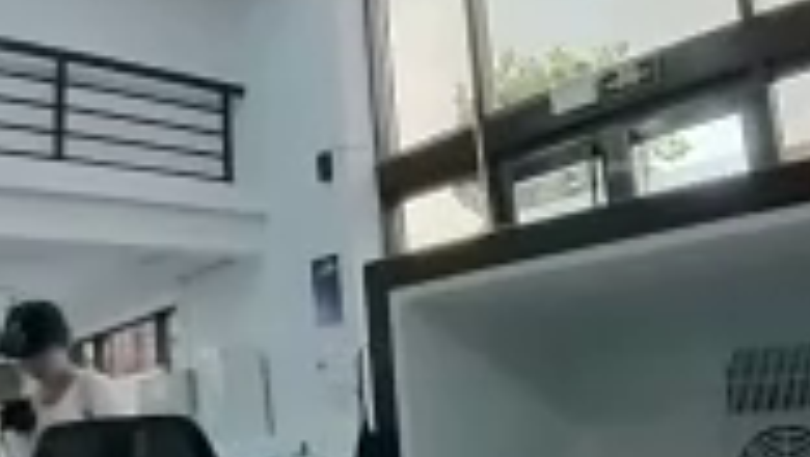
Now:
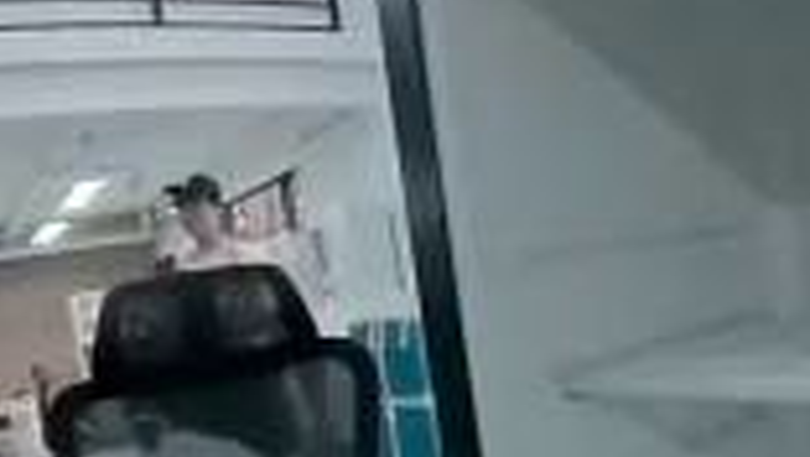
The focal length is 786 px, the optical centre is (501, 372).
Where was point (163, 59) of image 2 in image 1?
[60, 192]
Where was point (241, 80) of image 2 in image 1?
[132, 220]
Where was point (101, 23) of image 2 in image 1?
[4, 150]
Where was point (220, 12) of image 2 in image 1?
[119, 153]
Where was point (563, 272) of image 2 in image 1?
out of view
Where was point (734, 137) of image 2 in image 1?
[556, 389]
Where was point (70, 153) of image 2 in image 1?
out of view
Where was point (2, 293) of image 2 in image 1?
out of view
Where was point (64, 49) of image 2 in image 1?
out of view
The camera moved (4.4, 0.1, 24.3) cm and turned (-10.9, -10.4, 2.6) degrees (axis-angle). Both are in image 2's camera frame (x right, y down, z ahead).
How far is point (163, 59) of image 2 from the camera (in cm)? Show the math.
In image 1: (60, 192)
Lens distortion: too large to triangulate
Depth ≈ 411.3 cm
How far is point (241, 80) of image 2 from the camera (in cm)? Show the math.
In image 1: (132, 220)
Lens distortion: too large to triangulate
Depth ≈ 441.8 cm
